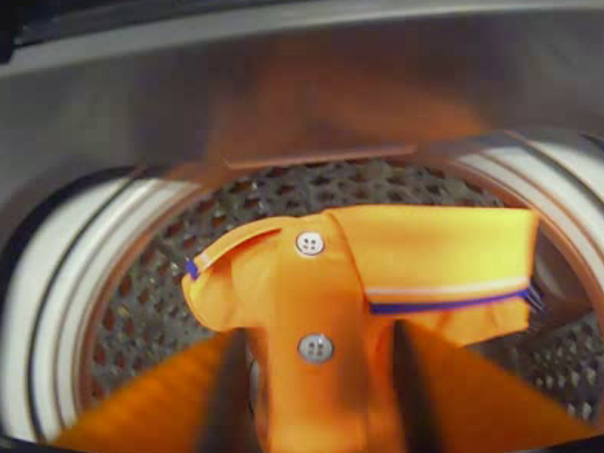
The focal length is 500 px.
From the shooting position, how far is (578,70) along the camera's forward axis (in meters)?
0.135

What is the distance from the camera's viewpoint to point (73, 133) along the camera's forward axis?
0.165 metres

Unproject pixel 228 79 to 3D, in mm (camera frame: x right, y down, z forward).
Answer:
(-23, -51, 145)

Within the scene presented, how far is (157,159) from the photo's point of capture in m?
0.182

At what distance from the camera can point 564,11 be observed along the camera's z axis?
0.377 ft

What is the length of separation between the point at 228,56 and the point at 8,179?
11.4cm

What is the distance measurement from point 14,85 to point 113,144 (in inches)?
1.77

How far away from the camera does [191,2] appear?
136 millimetres

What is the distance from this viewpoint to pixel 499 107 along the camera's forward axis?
156mm

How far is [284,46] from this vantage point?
0.435ft

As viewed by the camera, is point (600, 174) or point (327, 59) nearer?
point (327, 59)

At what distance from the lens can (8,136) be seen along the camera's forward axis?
6.32 inches

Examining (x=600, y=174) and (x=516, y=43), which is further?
(x=600, y=174)

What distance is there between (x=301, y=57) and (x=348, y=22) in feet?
0.064

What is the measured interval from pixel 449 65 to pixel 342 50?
0.111ft

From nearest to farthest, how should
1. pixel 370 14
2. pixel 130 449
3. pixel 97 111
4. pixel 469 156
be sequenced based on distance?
pixel 130 449, pixel 370 14, pixel 97 111, pixel 469 156

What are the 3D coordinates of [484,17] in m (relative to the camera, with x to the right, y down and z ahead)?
(0.052, -0.065, 0.120)
